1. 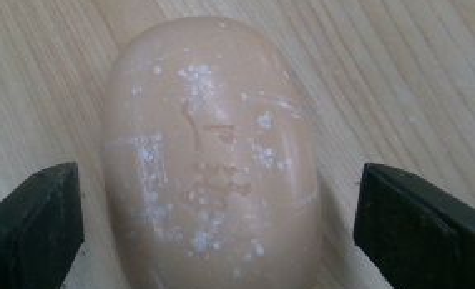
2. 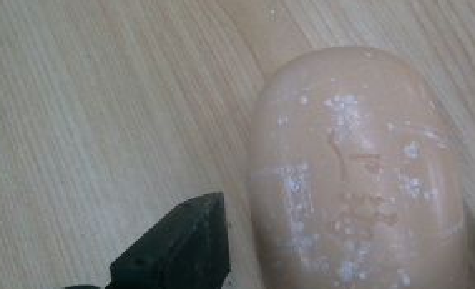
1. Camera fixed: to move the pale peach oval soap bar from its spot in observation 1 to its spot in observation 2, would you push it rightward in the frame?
yes
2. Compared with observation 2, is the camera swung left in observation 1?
no
